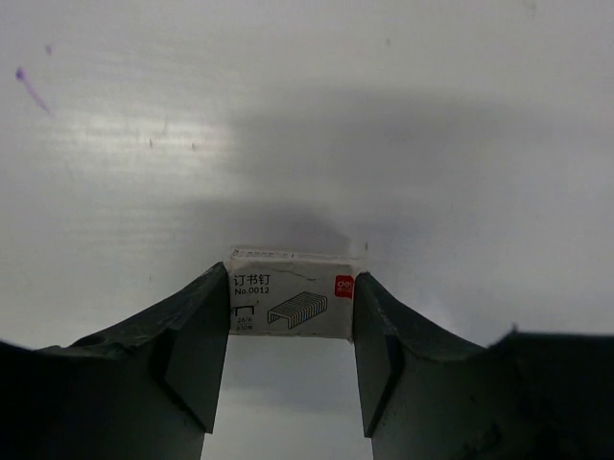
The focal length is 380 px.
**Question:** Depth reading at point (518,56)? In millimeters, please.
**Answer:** 148

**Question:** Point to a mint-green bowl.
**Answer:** not in frame

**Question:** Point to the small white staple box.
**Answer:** (289,305)

